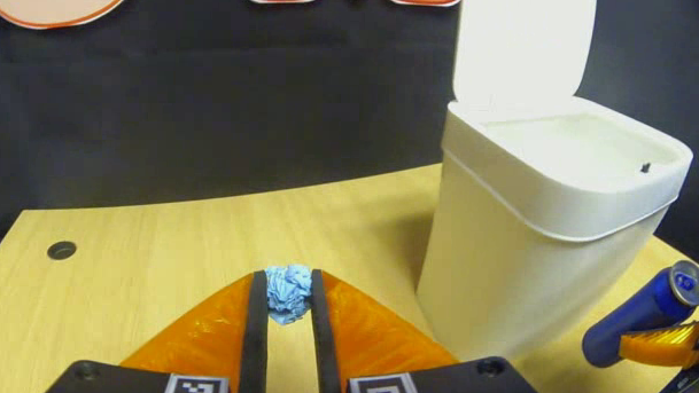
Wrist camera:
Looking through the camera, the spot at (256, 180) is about 25.7in away.
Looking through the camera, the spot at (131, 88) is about 17.2in away.
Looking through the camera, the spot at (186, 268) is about 19.7in away.
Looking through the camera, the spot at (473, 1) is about 11.4in away.
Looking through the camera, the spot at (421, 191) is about 27.7in away.
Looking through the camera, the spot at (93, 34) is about 13.9in away.
